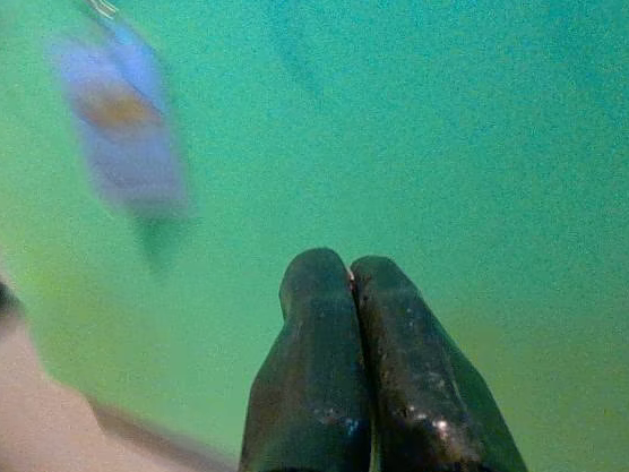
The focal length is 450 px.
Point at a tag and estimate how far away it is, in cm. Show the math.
Pixel: (112, 78)
Opposite edges: (100, 44), (153, 212)
Size in pixels = sqrt((153 - 100)^2 + (212 - 44)^2) = 176 px
Actual size ≈ 10.0 cm
Depth = focal length * actual size / size in pixels = 450 * 10.0 / 176 = 25.6 cm
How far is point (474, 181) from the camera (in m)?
0.19
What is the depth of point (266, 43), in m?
0.20
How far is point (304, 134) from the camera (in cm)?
21.5
